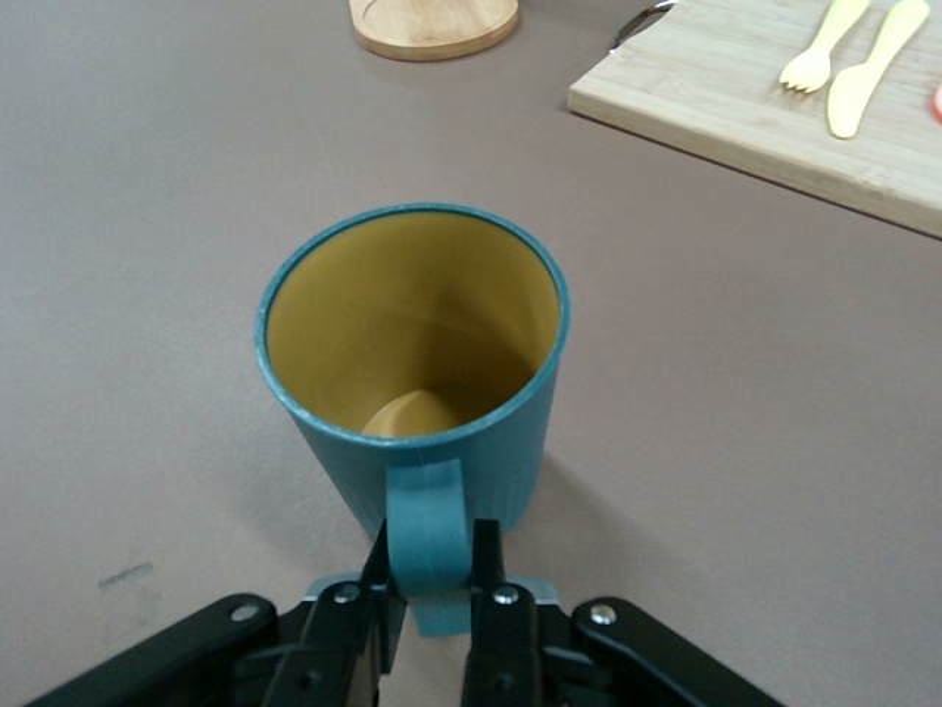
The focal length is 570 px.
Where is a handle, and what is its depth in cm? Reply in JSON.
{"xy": [427, 516], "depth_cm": 12.8}
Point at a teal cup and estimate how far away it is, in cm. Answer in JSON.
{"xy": [414, 324], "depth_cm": 20.8}
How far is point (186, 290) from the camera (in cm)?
30.9
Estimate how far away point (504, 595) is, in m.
0.12
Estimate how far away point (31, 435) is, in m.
0.26
